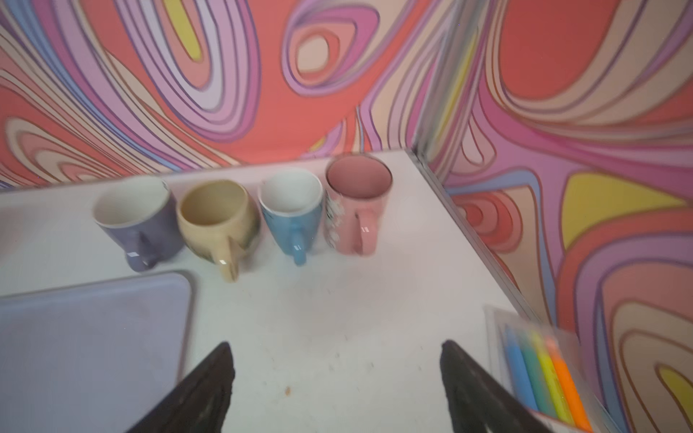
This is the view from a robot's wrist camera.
Range to the point at [227, 158]?
The camera's distance to the point at [227, 158] comes out to 520 millimetres.

Length of the straight line joining the point at [319, 365] and the point at [340, 209]?
Taking depth into account, the point at [319, 365] and the point at [340, 209] are 173 millimetres apart.

Need depth of the point at [56, 210] from the camera.
Seen from the camera, the point at [56, 210] lies at a depth of 405 millimetres.

Tell which is farther away: the point at [521, 55] or the point at [319, 365].
In this photo, of the point at [521, 55] and the point at [319, 365], the more distant one is the point at [521, 55].

Work out how far the point at [218, 366] is from the camera's viewpoint.
From where the picture was taken, the point at [218, 366] is about 83 millimetres away.

At what distance from the camera does the point at [340, 209] appear?
The point at [340, 209] is at a depth of 303 millimetres.

Does the point at [544, 263] fall at a range of less than 160 millimetres from the camera? Yes or no?
No

